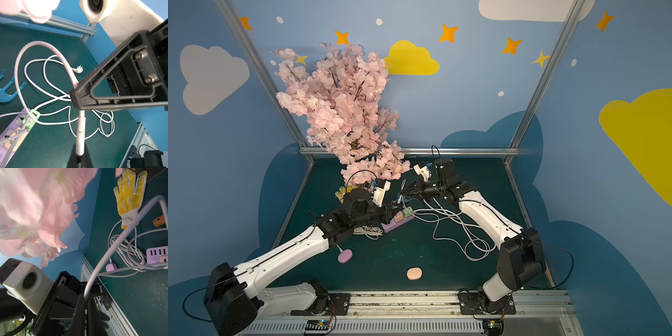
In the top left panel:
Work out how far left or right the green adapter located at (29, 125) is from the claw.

11.4 centimetres left.

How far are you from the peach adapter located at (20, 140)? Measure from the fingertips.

About 18.7 centimetres.

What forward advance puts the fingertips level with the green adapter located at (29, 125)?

About 9.8 centimetres.

